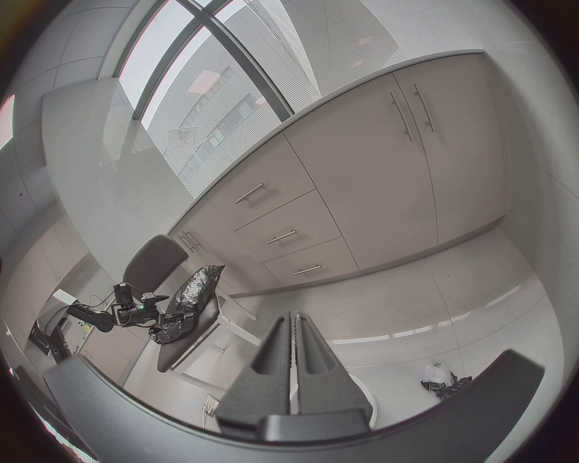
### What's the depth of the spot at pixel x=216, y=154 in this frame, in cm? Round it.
101 cm.

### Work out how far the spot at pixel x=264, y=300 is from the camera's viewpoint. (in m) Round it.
1.09 m.

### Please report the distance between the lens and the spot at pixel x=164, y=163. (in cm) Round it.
115 cm.

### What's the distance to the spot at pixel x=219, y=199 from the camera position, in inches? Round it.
25 in.

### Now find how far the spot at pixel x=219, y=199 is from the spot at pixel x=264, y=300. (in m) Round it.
0.79 m.

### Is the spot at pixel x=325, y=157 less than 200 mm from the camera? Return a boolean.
False

